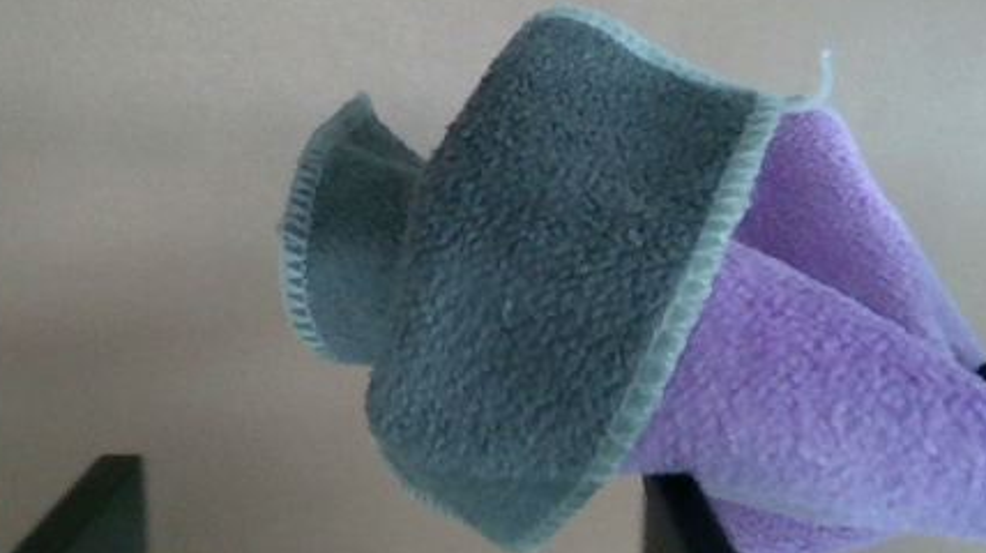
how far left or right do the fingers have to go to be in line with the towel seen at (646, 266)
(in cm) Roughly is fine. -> right by 4 cm
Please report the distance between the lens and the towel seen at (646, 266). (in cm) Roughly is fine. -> 12 cm
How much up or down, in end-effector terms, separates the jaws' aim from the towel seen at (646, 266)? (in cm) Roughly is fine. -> up by 5 cm
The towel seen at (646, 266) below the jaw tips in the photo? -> no
